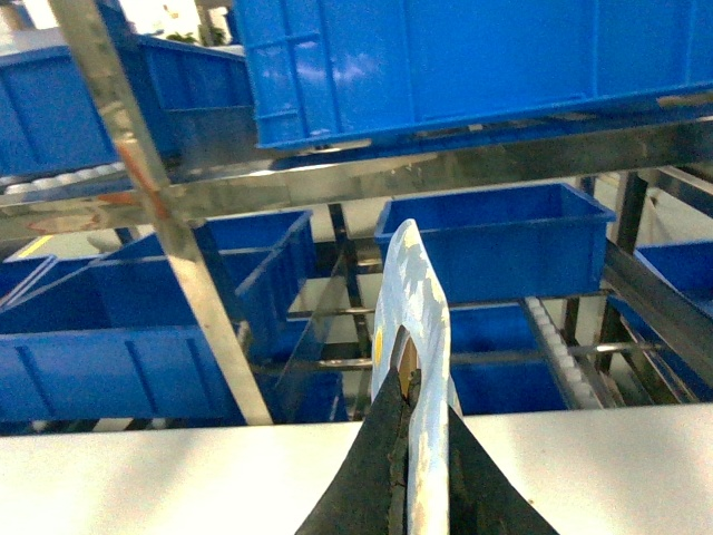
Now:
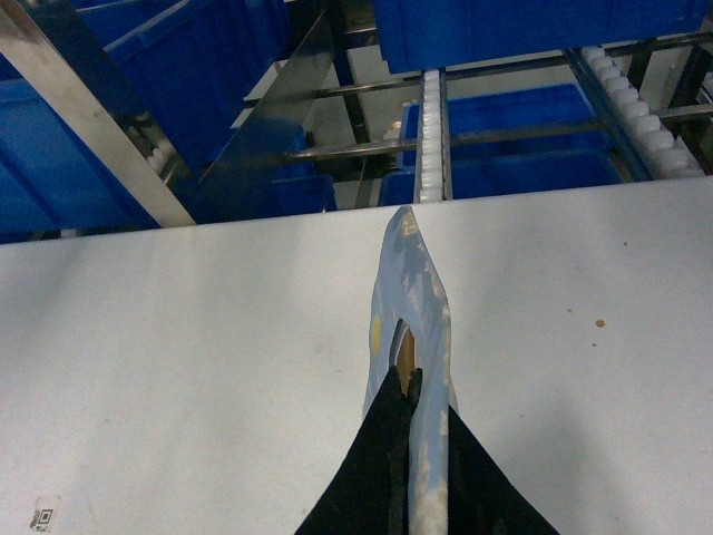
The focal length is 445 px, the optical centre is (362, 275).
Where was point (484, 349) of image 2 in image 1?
hidden
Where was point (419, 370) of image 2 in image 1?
on the gripper
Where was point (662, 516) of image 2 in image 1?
out of view
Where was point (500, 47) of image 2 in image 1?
[470, 293]
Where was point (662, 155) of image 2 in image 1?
[575, 385]
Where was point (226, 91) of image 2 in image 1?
[277, 314]
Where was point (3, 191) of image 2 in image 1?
[127, 389]
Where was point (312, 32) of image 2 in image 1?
[336, 269]
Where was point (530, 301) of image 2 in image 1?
hidden
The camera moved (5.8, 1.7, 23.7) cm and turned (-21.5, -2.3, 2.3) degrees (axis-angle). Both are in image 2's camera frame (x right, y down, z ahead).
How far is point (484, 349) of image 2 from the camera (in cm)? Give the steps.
Match in image 1: hidden, so can't triangulate
Depth by eye ≈ 27.4 cm
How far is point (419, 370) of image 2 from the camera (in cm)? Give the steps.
Match in image 1: it moves with the camera, so can't triangulate
Depth by eye ≈ 9.1 cm
